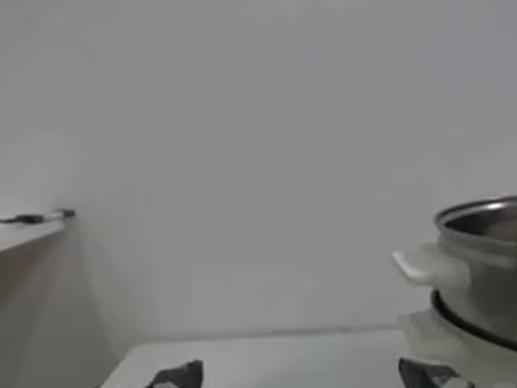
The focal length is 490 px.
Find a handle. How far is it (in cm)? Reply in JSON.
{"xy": [430, 268], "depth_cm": 36.5}
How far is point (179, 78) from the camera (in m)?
0.708
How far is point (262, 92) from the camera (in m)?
0.706
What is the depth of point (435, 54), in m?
0.683
